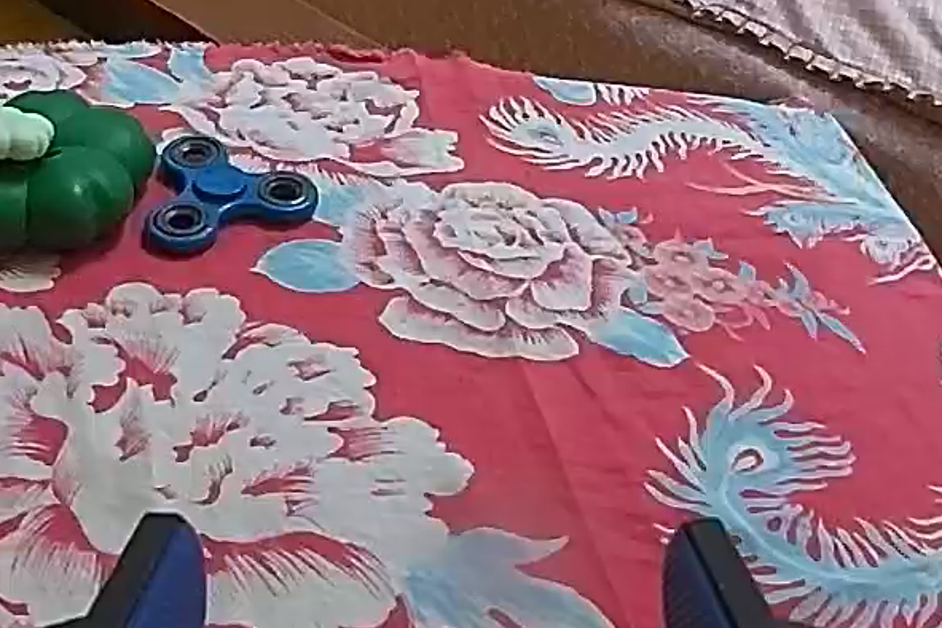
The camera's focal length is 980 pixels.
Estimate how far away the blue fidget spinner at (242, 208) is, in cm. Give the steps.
Physical size: about 5.4 cm
Opposite edges: (177, 193), (305, 223)
Apparent size = sqrt((305 - 177)^2 + (223 - 193)^2) = 131 px
Distance from the camera = focal length * physical size / apparent size = 980 * 5.4 / 131 = 40.4 cm
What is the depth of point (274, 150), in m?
0.431
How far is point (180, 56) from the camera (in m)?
0.482
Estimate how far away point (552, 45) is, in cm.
95.8
